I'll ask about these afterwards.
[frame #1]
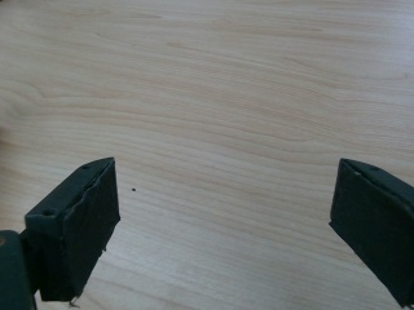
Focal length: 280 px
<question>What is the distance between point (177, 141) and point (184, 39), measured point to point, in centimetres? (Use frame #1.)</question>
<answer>14.1 centimeters.</answer>
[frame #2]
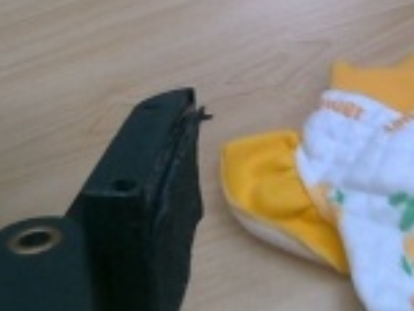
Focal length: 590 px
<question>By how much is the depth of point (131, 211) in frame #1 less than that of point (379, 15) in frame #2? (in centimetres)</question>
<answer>15.2 centimeters.</answer>
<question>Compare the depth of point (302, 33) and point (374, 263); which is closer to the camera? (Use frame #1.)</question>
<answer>Point (374, 263).</answer>
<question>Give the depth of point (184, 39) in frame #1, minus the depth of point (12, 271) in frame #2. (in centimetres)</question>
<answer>22.1 centimeters.</answer>
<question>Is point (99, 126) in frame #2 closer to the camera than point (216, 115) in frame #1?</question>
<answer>No.</answer>
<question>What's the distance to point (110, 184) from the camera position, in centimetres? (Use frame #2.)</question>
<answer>7.4 centimeters.</answer>
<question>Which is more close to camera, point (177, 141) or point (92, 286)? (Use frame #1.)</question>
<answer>Point (92, 286).</answer>
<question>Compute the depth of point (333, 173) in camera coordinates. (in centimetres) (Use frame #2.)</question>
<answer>23.7 centimeters.</answer>
